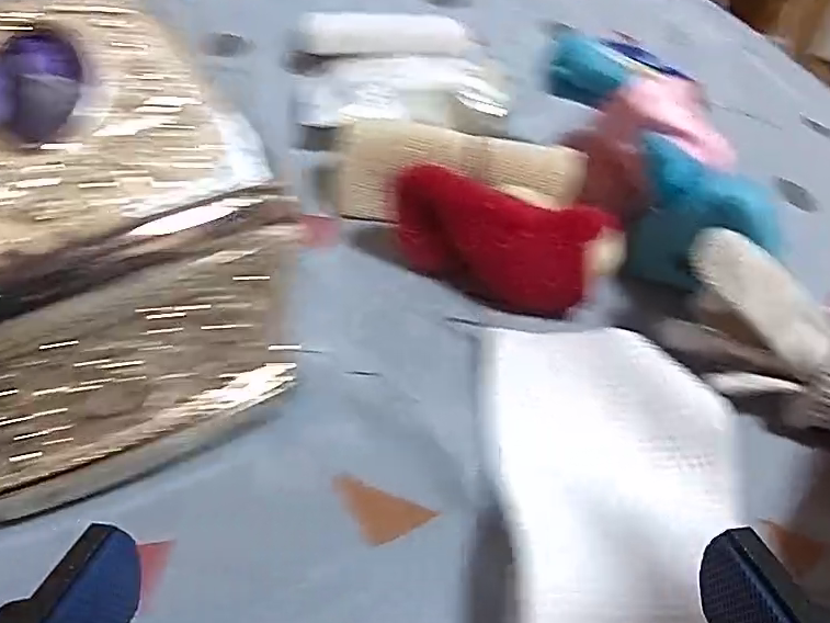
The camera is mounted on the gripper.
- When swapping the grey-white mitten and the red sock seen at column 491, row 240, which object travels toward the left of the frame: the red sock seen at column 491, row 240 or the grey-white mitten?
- the grey-white mitten
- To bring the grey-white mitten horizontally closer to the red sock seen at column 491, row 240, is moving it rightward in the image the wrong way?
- yes
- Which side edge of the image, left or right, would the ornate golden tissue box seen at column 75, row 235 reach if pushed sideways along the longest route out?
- right
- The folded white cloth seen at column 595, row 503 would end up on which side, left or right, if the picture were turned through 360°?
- right
